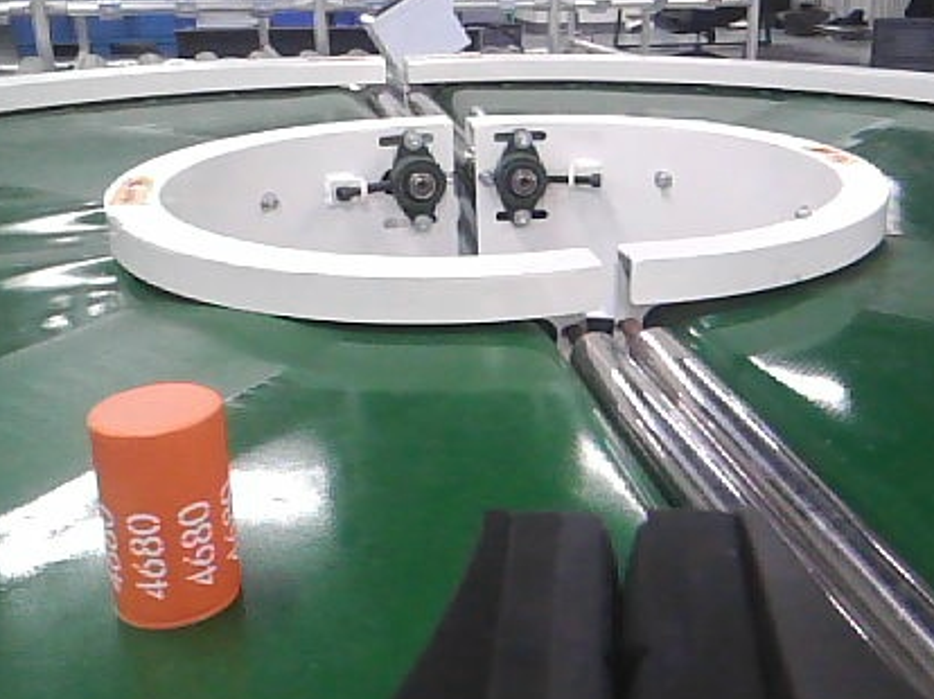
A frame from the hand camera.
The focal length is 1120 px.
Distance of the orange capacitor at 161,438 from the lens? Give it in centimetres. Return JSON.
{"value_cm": 38.4}
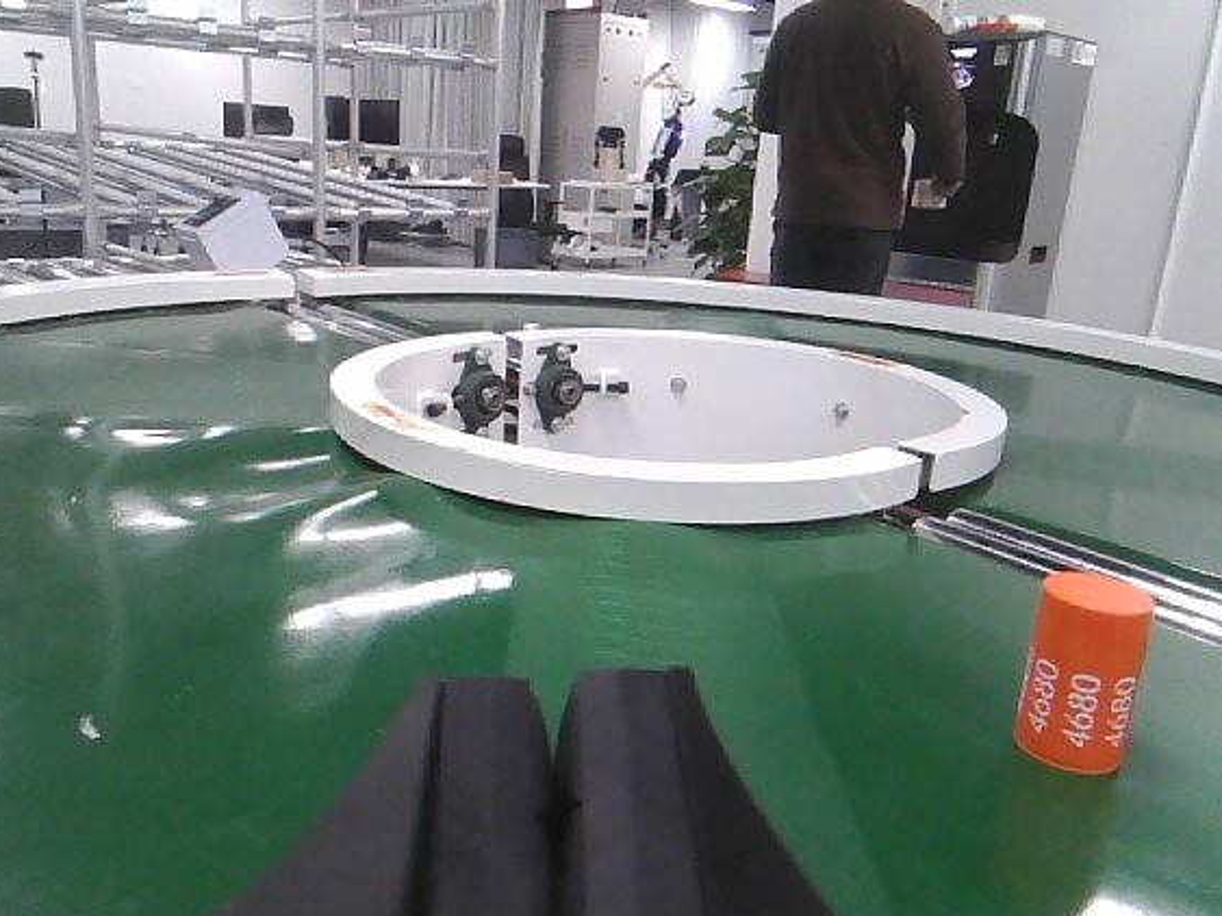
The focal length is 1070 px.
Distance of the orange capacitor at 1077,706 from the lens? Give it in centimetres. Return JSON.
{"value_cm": 46.3}
